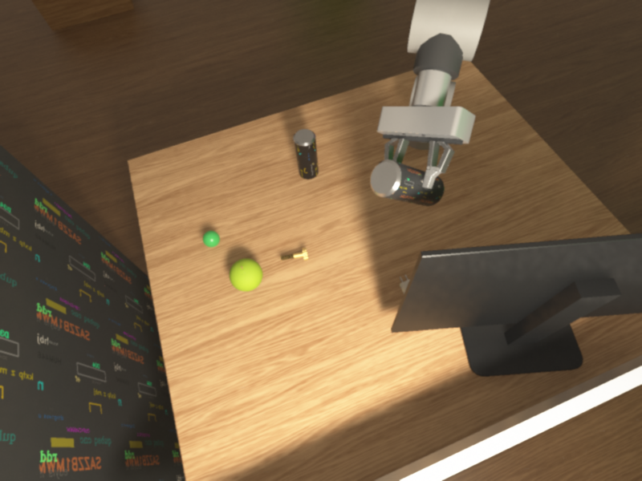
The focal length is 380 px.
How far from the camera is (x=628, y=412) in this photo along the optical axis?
1.277 meters

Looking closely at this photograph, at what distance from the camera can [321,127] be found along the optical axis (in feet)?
3.557

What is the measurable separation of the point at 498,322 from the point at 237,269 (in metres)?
0.525

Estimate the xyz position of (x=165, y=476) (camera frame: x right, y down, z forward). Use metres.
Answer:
(-0.452, 0.688, 1.111)

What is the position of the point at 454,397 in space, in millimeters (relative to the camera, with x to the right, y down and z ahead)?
(255, 299, 728)

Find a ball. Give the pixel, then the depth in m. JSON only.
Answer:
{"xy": [211, 239], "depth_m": 0.884}

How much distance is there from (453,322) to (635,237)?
0.317 m

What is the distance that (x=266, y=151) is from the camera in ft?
3.455

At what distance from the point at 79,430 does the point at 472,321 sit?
0.837 meters

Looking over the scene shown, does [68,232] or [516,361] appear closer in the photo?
[516,361]

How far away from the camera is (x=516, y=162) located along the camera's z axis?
98.9cm

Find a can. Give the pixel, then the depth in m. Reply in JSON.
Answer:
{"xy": [404, 183], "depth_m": 0.533}

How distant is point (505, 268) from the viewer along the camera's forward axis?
1.580 ft

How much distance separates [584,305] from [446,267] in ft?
0.837

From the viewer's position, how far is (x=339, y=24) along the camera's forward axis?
239.5cm

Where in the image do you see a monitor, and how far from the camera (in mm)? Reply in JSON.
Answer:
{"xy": [523, 297], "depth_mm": 589}

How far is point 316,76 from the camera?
7.119ft

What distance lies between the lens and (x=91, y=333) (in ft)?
3.271

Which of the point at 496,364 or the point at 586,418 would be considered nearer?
the point at 496,364

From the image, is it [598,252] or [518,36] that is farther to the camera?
[518,36]
